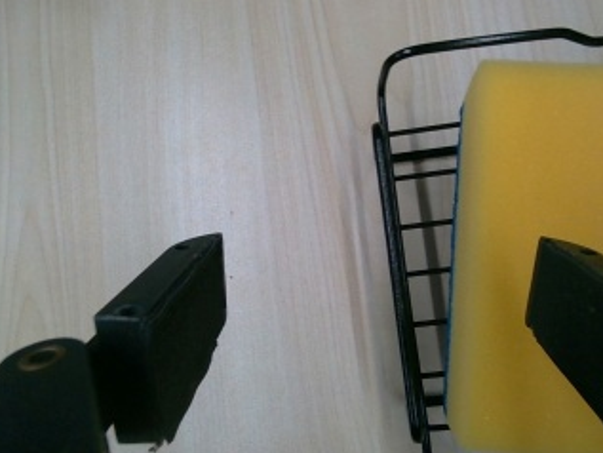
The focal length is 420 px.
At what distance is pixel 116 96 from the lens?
21.4cm

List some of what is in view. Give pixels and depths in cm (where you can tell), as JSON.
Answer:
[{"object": "wire rack", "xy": [396, 275]}, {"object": "yellow sponge", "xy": [590, 235], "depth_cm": 10.5}]

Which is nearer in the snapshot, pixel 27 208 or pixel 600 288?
pixel 600 288

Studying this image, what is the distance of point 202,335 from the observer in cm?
8.3

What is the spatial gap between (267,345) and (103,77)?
15.7 centimetres

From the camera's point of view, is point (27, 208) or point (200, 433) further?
point (27, 208)

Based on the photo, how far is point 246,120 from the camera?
0.657ft

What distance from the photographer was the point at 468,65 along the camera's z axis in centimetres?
18.5

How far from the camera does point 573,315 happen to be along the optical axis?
7.2cm

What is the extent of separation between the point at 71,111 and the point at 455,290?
8.01 inches

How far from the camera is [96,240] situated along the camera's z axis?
0.206 metres

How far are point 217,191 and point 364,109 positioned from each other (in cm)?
7.8

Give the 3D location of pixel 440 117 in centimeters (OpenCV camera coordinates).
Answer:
(6.4, -5.0, 18.4)

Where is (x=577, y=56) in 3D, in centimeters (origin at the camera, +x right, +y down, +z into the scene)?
(12.5, -7.7, 17.6)

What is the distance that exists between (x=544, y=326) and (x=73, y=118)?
8.88 inches

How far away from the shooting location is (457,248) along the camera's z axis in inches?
4.81

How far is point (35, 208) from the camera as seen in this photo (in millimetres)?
213

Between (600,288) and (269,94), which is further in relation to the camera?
(269,94)
